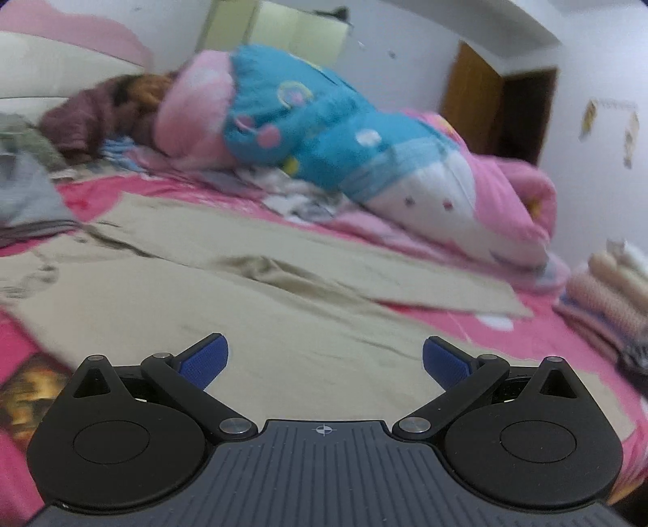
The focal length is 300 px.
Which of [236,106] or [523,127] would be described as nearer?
[236,106]

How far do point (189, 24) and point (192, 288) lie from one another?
199.4 cm

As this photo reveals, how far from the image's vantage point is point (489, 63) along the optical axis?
2.055 meters

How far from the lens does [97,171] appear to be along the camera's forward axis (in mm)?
606

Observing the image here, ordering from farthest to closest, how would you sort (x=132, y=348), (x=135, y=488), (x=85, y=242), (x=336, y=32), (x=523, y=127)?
1. (x=523, y=127)
2. (x=336, y=32)
3. (x=85, y=242)
4. (x=132, y=348)
5. (x=135, y=488)

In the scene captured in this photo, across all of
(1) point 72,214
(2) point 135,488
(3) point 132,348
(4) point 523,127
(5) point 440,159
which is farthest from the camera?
(4) point 523,127

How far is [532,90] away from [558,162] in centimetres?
78.2

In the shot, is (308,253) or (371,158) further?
(371,158)

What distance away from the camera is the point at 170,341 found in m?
0.230

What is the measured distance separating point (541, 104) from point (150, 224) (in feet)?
8.681

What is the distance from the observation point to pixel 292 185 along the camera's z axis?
0.736m

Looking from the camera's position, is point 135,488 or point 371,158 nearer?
point 135,488

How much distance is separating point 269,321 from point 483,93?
2.790 m

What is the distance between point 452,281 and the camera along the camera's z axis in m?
0.593

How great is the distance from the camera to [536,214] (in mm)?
690

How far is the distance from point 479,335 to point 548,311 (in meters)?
0.407

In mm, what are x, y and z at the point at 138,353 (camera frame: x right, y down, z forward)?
(-148, 69, 201)

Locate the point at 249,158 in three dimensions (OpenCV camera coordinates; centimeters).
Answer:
(-19.9, -28.1, 73.8)

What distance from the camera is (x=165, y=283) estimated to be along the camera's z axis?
301mm

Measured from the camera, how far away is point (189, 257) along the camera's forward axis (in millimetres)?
367

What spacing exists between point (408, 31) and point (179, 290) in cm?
277.2

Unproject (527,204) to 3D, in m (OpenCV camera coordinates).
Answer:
(0.569, -0.177, 0.705)

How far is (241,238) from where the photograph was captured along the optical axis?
19.40 inches
